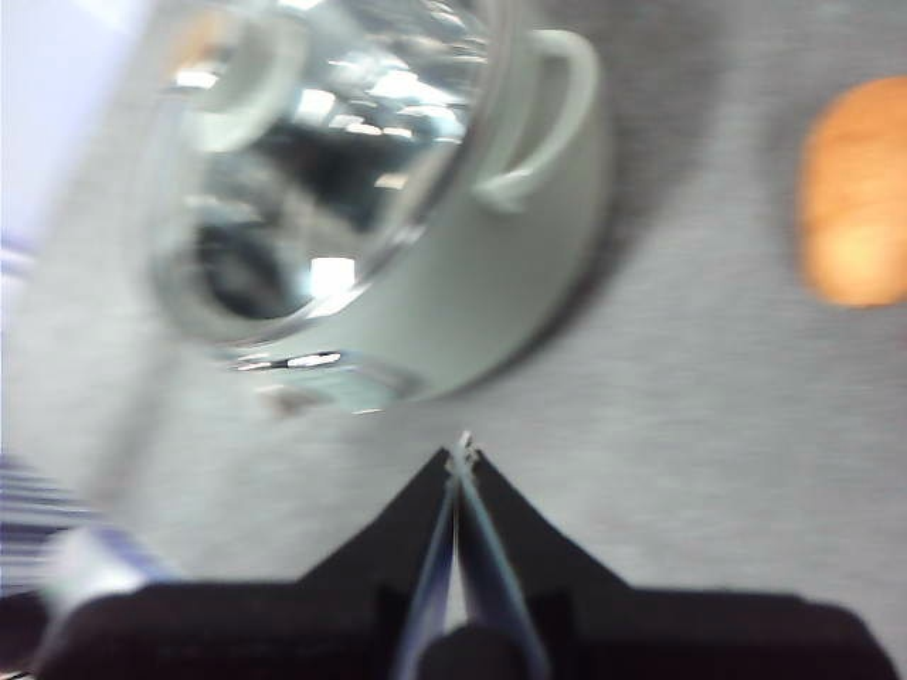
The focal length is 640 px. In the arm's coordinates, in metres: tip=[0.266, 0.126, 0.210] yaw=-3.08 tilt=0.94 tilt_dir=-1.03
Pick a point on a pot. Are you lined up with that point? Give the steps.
Pot: pixel (482, 269)
Going straight down, the gripper lands at: (700, 556)
Error right in the picture ≈ -0.056 m
Error up in the picture ≈ 0.117 m
Picture right, in the arm's axes = (cos(yaw), sin(yaw)) = (cos(-3.08), sin(-3.08)) = (-0.998, -0.062)
Picture up, in the arm's axes = (-sin(yaw), cos(yaw)) = (0.062, -0.998)
Move = error right * picture right + error up * picture up = -0.056 * (-0.998, -0.062) + 0.117 * (0.062, -0.998) = (0.063, -0.113) m
Goal = tip + move = (0.266, 0.126) + (0.063, -0.113) = (0.329, 0.013) m
Length of the move = sqrt(0.063^2 + (-0.113)^2) = 0.129 m
Lined up (within 0.02 m)? 0.129 >= 0.02, so no
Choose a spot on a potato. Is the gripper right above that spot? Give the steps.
Potato: pixel (855, 191)
Going straight down, the gripper lands at: (700, 556)
Error right in the picture ≈ 0.090 m
Error up in the picture ≈ 0.123 m
Picture right, in the arm's axes = (cos(yaw), sin(yaw)) = (cos(-3.08), sin(-3.08)) = (-0.998, -0.062)
Picture up, in the arm's axes = (-sin(yaw), cos(yaw)) = (0.062, -0.998)
Move = error right * picture right + error up * picture up = 0.090 * (-0.998, -0.062) + 0.123 * (0.062, -0.998) = (-0.082, -0.128) m
Goal = tip + move = (0.266, 0.126) + (-0.082, -0.128) = (0.184, -0.002) m
Length of the move = sqrt((-0.082)^2 + (-0.128)^2) = 0.152 m
Lined up (within 0.02 m)? 0.152 >= 0.02, so no
